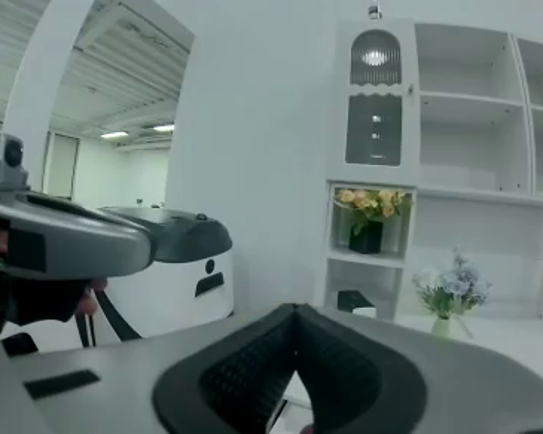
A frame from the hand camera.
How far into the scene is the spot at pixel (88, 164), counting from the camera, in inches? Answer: Estimated at 211.0in.
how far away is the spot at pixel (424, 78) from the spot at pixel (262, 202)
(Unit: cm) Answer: Around 98.9cm, point to point.
